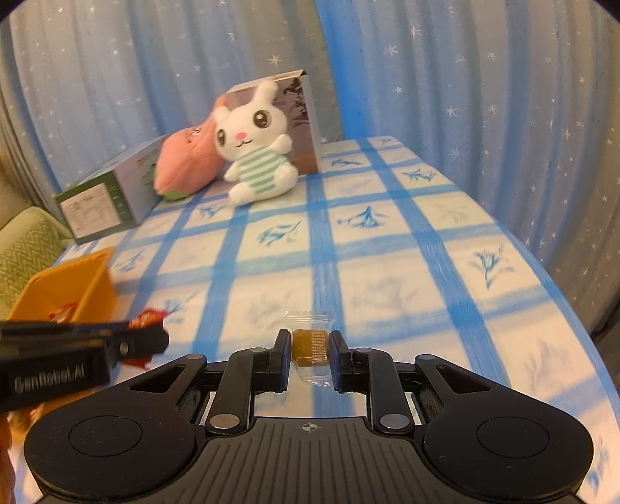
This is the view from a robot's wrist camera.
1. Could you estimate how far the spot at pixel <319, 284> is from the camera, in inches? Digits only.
11.5
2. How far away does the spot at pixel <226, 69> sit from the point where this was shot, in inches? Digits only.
24.4
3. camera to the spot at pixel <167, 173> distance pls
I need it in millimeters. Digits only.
468
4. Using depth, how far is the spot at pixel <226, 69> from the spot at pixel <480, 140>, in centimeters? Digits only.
67.0
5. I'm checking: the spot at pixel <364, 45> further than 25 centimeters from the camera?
Yes
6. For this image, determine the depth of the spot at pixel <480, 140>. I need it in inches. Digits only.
21.9
